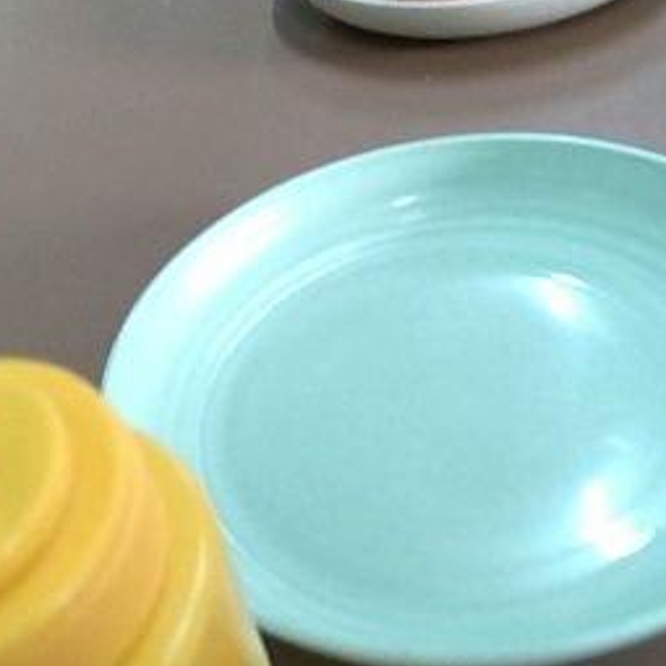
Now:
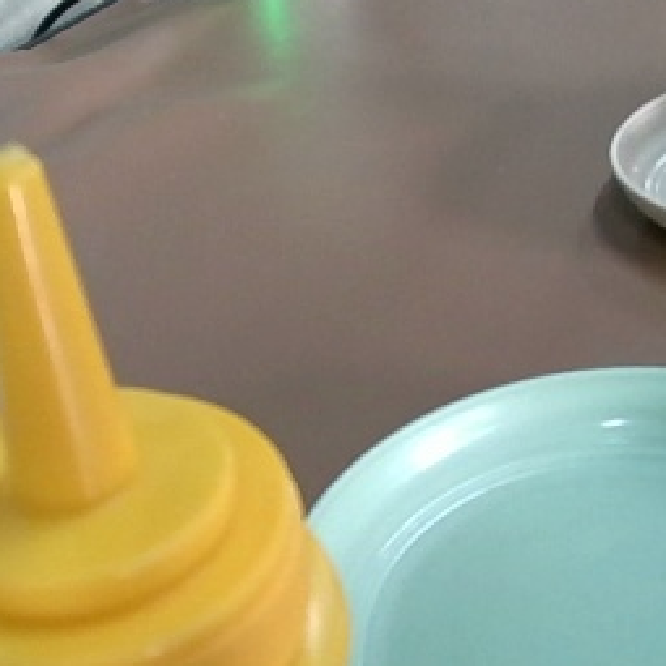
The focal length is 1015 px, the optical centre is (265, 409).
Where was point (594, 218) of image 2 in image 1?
[276, 30]
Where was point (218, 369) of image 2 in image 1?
out of view
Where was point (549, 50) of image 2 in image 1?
out of view
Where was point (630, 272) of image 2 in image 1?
[332, 73]
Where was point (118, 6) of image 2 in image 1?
out of view
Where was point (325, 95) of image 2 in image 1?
out of view
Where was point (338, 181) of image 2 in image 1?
out of view
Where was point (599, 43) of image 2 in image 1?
out of view
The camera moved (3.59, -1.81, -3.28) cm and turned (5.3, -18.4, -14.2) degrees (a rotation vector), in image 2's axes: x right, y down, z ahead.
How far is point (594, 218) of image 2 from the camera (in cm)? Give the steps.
In image 1: (276, 30)
Lens distortion: small
Without the rotation = (276, 30) rotated by (-5.3, 18.4, 14.2) degrees = (694, 167)
Parallax in x = 694 - 594 = 100 px
Pixels from centre = 694 - 265 = 429 px
Depth = (focal length · move right - pixels from centre · move ahead) / parallax = (1015 · 3.59 - 429 · (-3.28)) / 100 = (3643.85 - (-1407.12)) / 100 = 5050.97 / 100 = 50.5 cm
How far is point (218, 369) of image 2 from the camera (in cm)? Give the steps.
In image 1: out of view, so can't triangulate
Estimated depth ≈ 46.2 cm
